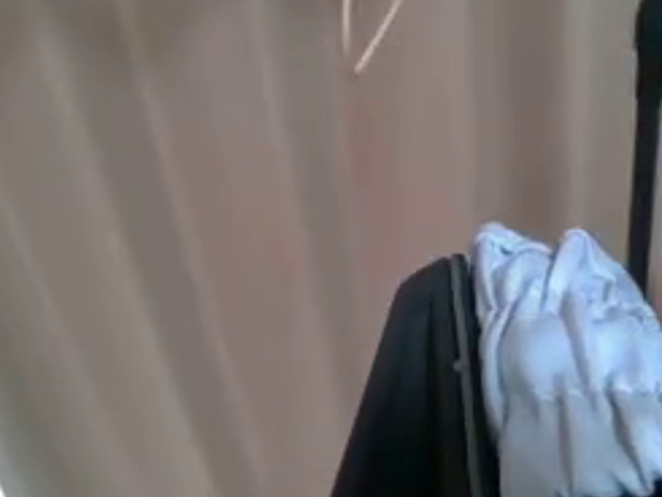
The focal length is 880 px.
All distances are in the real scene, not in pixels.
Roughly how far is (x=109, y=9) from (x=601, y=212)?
68.5 centimetres

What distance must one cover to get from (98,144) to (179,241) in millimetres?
134

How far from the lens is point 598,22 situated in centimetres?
104.0

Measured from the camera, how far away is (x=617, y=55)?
42.21 inches

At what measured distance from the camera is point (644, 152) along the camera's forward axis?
0.77 metres

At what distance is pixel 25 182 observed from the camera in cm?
84.1

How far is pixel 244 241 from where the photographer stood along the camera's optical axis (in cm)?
96.0

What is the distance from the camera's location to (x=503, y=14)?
975mm

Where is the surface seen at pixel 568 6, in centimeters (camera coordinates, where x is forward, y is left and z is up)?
(100.9, -27.4, 27.8)

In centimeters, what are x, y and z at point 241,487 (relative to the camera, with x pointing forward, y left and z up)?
(110.2, 11.2, -30.3)

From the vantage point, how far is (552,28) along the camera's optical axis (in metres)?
1.01

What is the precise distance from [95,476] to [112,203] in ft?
1.10

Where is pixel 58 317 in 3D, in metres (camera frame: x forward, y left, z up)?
(0.913, 0.274, -0.071)

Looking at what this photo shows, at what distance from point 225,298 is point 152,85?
0.822ft

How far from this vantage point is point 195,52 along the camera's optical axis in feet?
2.80

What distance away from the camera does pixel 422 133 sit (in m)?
1.00
